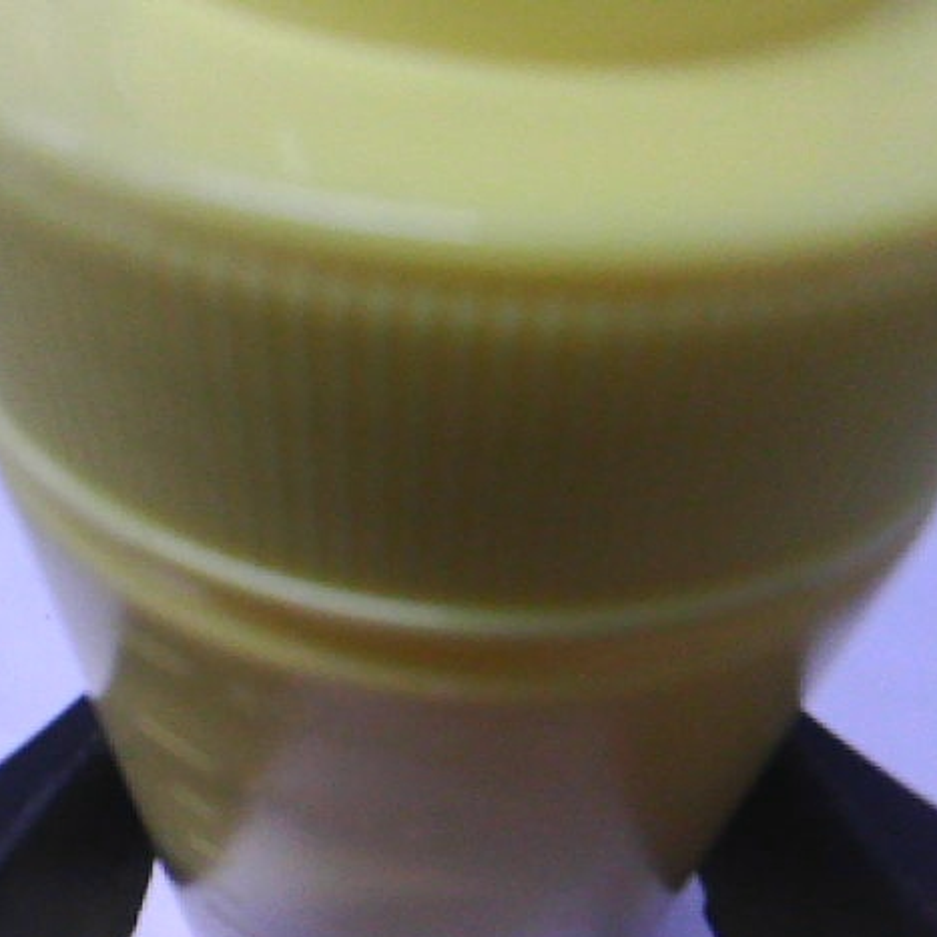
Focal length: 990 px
Operator: how far sideways is the bottle at (474, 382) from the tool tip
Robot: Should be 0.1 cm right.
Operator: Depth reading at the bottle at (474, 382)?
Robot: I'd estimate 7.7 cm.
Operator: in the cam frame, jaws up or down toward the bottle at (474, 382)
Robot: Should be up.
